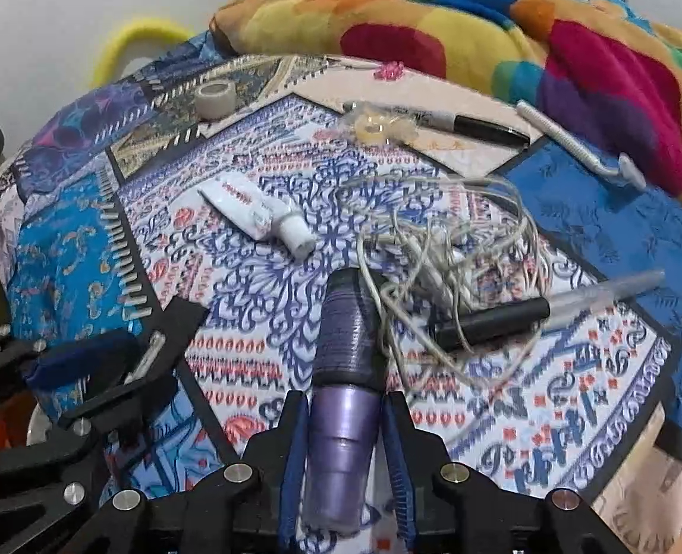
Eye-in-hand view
depth from camera for the surface at 58,434
Use centimeters. A rough figure will do.
9 cm.

how far away is the surface at 575,151 from the camera in this shot
Use centimeters. A rough figure will do.
19 cm.

Depth check: which is nearer the camera, the surface at 272,35 or the surface at 197,358?
The surface at 197,358.

How far from the camera would you say the surface at 381,542 is, in centimeters? A rough figure will do.
9 cm.

Which is the closer of the two, the surface at 235,318 or the surface at 404,26?
The surface at 235,318.

